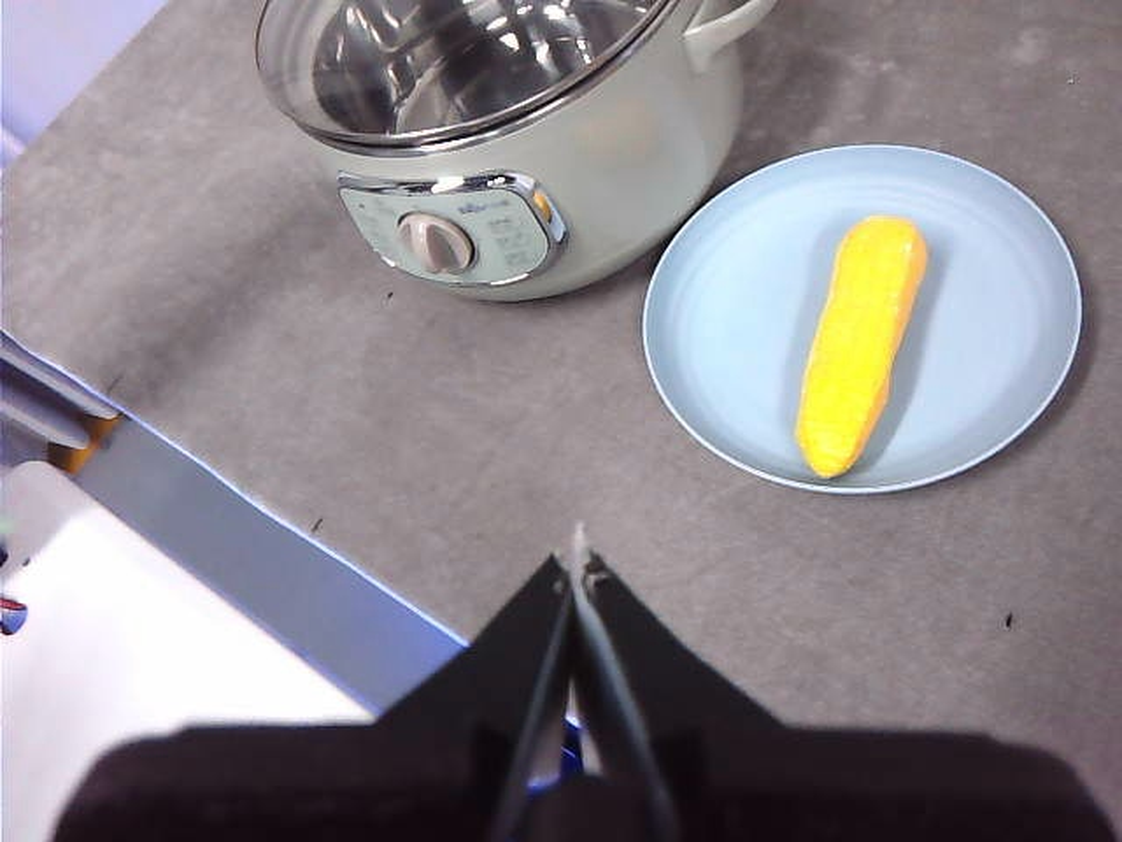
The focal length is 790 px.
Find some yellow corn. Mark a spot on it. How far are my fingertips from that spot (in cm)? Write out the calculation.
Where the fingertips would meet: pixel (574, 571), depth ≈ 13.4 cm
Yellow corn: pixel (882, 253), depth ≈ 37.1 cm
Ahead = object depth - fingertip depth = 37.1 - 13.4 = 23.7 cm
Right of the fingertips ≈ 14.4 cm
Down from the fingertips ≈ -10.3 cm
Total distance = sqrt(ahead^2 + right^2 + down^2) = sqrt(23.7^2 + 14.4^2 + (-10.3)^2) = 29.6 cm
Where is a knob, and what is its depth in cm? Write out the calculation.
Pixel: (439, 241)
Edge pixels: (410, 215), (465, 269)
Apparent span = sqrt((465 - 410)^2 + (269 - 215)^2) = 77 px
Physical span ≈ 3.7 cm
Depth = focal length * physical span / apparent span = 790 * 3.7 / 77 = 38.0 cm
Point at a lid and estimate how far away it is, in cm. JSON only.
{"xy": [363, 71], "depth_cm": 46.4}
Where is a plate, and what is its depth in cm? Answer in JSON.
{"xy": [742, 279], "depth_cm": 43.0}
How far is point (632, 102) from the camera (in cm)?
36.1
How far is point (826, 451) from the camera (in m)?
0.350
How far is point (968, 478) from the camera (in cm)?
35.3
